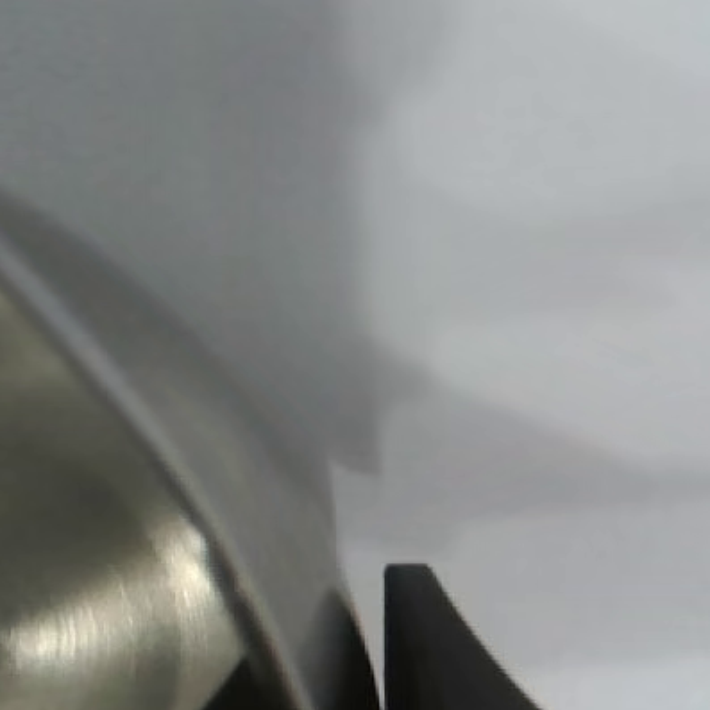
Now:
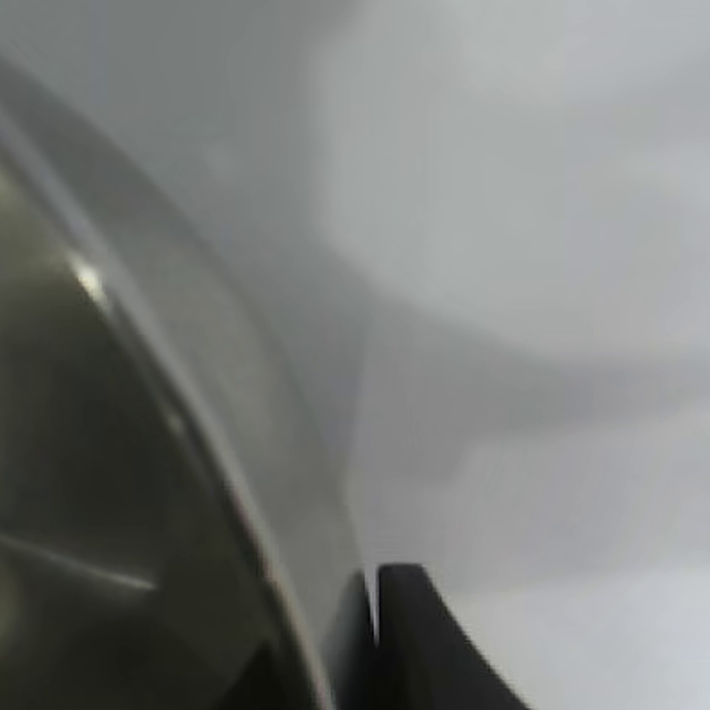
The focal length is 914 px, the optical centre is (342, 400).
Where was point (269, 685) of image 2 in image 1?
on the gripper
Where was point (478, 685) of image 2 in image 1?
on the gripper
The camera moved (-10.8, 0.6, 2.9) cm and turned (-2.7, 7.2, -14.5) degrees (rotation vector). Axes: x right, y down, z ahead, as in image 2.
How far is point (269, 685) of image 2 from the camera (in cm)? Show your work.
In image 1: it moves with the camera, so can't triangulate
Depth by eye ≈ 8.9 cm
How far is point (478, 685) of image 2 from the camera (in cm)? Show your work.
In image 1: it moves with the camera, so can't triangulate
Depth by eye ≈ 8.8 cm
